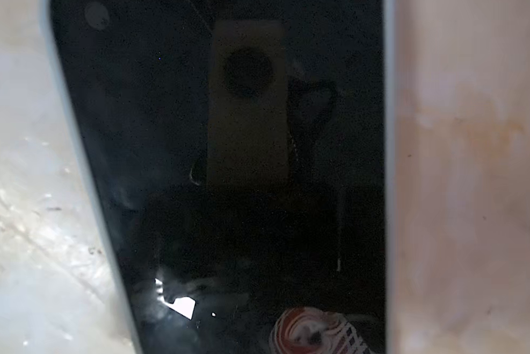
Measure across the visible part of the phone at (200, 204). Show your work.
Real span ≈ 8.1 cm
Edge pixels: (97, 217), (391, 180)
Span in pixels = √((391 - 97)² + (217 - 180)²) = 296 px
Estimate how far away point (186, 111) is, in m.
0.09
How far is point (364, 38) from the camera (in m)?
0.09
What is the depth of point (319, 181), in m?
0.10
